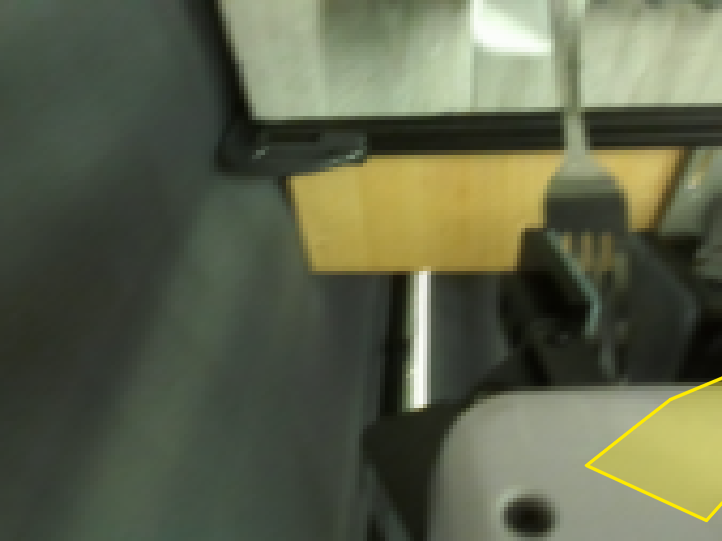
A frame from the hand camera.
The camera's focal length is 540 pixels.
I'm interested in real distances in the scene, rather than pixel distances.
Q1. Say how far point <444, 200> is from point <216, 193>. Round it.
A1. 7 in

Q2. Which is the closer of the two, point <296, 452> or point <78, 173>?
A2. point <78, 173>

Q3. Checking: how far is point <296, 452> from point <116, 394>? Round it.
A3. 8 in

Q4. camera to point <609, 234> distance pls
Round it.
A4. 6 in

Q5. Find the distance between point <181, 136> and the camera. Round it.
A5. 13 in

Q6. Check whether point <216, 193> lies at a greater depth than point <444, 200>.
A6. nope

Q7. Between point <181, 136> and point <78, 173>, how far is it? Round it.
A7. 4 in

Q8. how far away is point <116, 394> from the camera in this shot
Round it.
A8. 10 in

